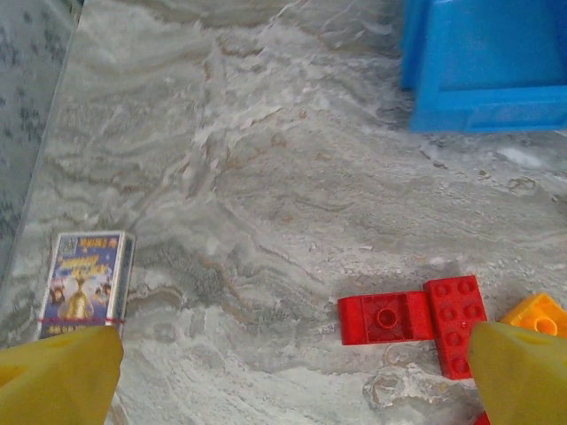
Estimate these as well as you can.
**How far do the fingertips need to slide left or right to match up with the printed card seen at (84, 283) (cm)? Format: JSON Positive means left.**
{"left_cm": 16.2}

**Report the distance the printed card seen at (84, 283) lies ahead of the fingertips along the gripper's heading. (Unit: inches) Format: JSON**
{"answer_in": 5.9}

